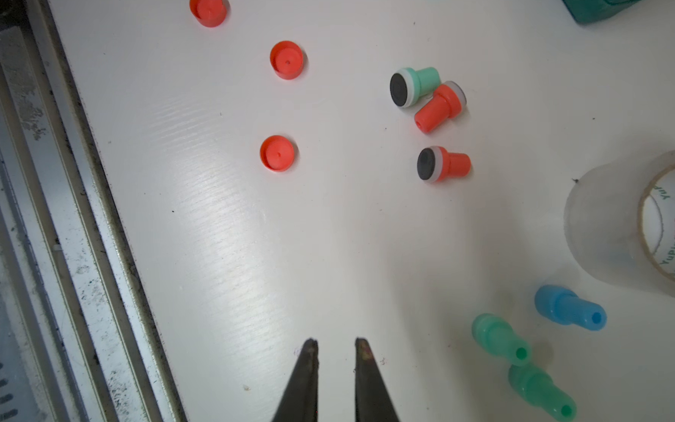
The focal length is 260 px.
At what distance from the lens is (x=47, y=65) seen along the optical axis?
0.653 ft

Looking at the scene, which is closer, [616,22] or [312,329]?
[312,329]

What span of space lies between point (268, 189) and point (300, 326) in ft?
0.345

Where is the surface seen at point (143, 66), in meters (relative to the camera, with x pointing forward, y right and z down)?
(0.203, -0.156, -0.107)

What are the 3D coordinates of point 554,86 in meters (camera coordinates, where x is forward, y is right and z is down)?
(0.222, 0.188, -0.101)

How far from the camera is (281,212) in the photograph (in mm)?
205

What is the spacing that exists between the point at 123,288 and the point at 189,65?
17.1 cm

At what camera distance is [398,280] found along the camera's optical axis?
20.8 centimetres

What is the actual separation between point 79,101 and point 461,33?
31.8cm

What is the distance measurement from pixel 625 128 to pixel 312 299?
0.305m

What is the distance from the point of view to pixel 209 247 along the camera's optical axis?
0.659 feet

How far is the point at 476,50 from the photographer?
0.219 meters

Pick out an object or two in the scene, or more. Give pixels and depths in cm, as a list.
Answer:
- teal stamp [415,85]: 19.4 cm
- blue capped stamp [568,308]: 18.7 cm
- tape roll [612,221]: 18.0 cm

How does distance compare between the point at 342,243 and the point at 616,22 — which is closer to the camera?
the point at 342,243

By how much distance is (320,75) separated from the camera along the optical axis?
21.0 cm

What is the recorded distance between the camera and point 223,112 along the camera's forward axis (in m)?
0.205

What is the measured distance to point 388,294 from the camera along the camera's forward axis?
0.207 meters
